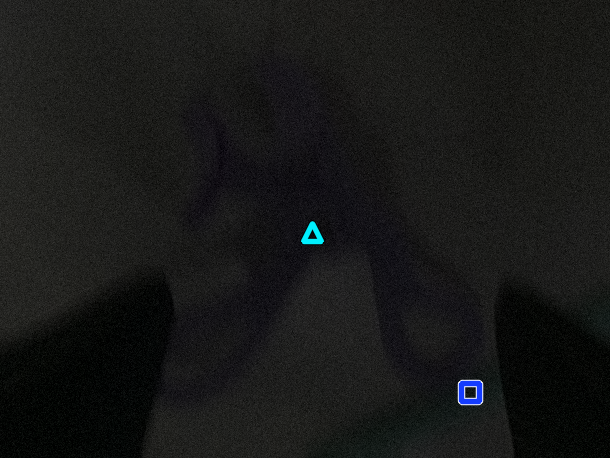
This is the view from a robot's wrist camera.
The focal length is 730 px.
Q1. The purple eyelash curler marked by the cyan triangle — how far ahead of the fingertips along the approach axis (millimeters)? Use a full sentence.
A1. In the pointing direction, the distance still to close between the jaws and the purple eyelash curler marked by the cyan triangle is 13 mm.

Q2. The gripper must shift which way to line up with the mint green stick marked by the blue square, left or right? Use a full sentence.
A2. To grasp the mint green stick marked by the blue square, the jaws have to slide right.

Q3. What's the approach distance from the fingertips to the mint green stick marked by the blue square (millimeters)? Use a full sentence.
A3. Depth-wise, along the approach, the mint green stick marked by the blue square lies in front of the fingers by 7 mm.

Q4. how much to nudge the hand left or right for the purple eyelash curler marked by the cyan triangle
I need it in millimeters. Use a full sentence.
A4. In the left-right direction, the purple eyelash curler marked by the cyan triangle is displaced from the claw by 4 mm to the left.

